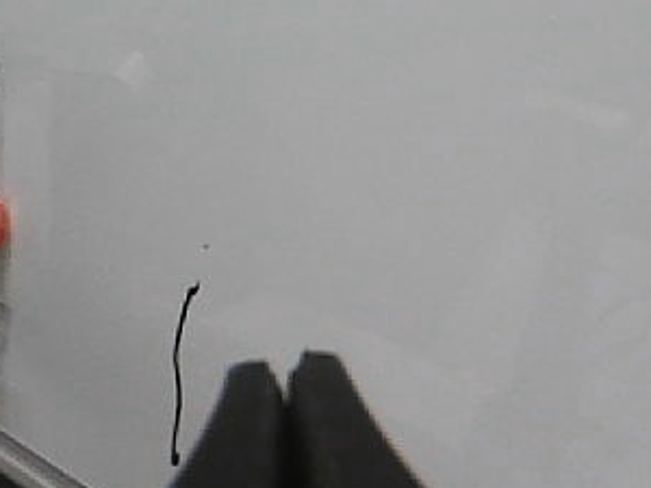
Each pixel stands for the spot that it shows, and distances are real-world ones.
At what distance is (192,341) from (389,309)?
0.328 feet

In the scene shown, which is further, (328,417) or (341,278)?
(341,278)

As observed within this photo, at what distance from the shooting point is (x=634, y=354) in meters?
0.328

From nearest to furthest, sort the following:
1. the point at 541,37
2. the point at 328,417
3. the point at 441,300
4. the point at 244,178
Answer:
the point at 328,417 → the point at 541,37 → the point at 441,300 → the point at 244,178

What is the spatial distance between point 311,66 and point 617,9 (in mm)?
113

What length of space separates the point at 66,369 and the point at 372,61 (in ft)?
0.732

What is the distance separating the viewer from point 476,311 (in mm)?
358

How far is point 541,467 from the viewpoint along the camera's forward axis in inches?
14.05

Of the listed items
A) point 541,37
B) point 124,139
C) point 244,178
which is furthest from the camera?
point 124,139

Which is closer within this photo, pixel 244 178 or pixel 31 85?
pixel 244 178

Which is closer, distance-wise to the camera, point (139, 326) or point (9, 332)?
point (139, 326)

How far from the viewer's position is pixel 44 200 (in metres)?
0.475

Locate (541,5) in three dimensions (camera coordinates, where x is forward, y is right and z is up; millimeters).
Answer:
(318, 65, 72)

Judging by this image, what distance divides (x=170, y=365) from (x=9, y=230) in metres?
0.109

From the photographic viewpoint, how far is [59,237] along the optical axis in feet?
1.557

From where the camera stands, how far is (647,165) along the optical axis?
0.311 meters

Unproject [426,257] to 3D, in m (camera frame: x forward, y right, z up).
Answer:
(0.364, 0.034, -0.004)

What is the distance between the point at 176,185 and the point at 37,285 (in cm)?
10.6

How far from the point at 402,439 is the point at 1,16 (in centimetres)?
25.6

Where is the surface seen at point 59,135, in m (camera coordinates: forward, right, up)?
(0.461, -0.117, 0.047)

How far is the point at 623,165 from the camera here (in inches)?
12.43

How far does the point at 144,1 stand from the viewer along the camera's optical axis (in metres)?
0.415

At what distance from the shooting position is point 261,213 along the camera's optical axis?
403 millimetres
